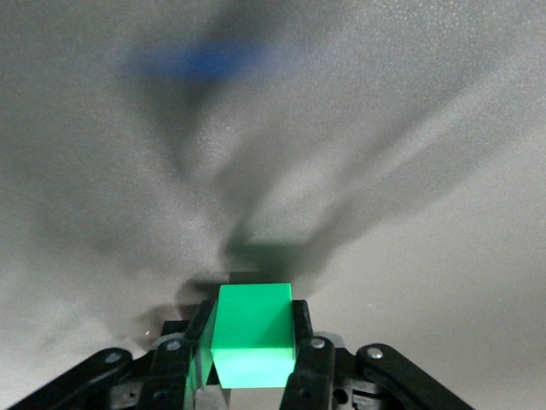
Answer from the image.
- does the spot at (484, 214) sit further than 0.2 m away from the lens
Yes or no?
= no
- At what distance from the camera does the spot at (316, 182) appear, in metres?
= 0.136
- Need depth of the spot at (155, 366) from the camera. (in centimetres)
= 10.4
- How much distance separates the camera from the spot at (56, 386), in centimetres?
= 9.6
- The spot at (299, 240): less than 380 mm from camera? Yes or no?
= yes
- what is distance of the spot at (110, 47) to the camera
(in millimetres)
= 107
